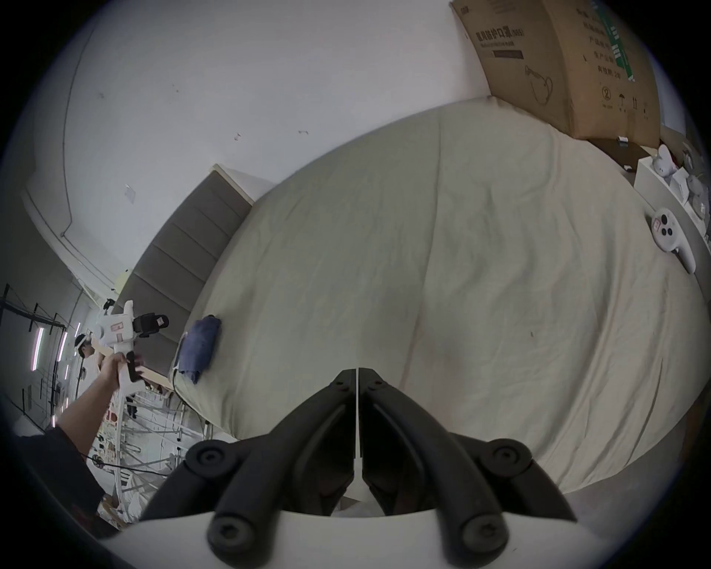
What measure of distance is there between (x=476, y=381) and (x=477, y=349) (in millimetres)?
35

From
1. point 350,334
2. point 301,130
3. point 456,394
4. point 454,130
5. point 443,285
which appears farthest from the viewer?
point 301,130

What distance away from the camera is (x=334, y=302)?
34.3cm

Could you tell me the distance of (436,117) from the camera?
0.586 m

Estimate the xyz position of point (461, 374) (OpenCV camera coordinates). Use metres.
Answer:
(0.113, 0.096, 0.194)

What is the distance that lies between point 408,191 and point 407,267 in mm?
198

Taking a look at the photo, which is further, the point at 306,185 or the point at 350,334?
the point at 306,185

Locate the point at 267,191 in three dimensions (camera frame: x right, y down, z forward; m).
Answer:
(-0.558, -0.591, 1.177)

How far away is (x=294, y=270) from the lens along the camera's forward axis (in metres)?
0.457

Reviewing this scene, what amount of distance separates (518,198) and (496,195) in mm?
40

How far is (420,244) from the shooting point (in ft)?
1.030

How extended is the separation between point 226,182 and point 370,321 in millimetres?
1308

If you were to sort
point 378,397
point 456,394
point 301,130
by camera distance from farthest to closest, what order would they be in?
1. point 301,130
2. point 456,394
3. point 378,397

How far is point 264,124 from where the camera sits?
81.4 centimetres

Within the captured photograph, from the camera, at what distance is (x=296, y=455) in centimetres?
4.6

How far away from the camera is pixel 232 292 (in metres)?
0.600

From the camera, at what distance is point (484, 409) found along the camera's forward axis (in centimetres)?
16.3

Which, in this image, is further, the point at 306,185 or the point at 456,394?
the point at 306,185

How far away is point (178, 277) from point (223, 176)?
2.296ft

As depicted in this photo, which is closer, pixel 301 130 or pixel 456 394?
pixel 456 394

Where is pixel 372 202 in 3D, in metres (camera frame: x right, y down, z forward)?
(0.038, -0.184, 0.446)

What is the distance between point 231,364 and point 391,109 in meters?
1.140

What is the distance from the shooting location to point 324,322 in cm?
33.2
